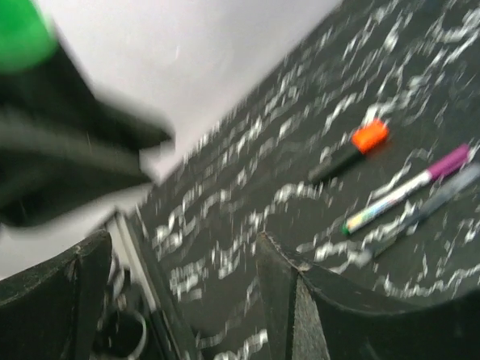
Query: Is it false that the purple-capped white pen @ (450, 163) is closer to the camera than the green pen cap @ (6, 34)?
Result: Yes
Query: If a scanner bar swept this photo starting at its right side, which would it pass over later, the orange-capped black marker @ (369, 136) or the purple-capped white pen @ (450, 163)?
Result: The orange-capped black marker
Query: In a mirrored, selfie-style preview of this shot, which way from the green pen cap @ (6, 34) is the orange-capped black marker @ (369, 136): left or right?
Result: Left
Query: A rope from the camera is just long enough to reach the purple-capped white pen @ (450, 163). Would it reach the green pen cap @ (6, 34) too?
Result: Yes
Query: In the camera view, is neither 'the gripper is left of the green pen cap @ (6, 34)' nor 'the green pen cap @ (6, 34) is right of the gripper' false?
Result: No
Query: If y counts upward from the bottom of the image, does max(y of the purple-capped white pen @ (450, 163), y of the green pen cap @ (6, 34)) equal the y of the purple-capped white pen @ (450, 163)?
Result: No
